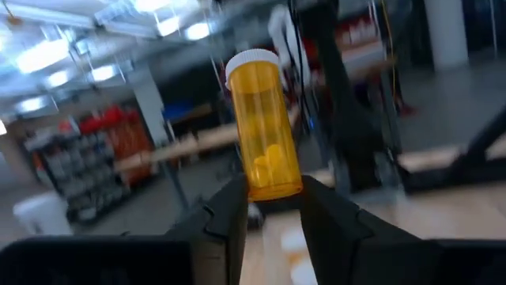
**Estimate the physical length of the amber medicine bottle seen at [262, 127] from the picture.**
About 6.5 centimetres.

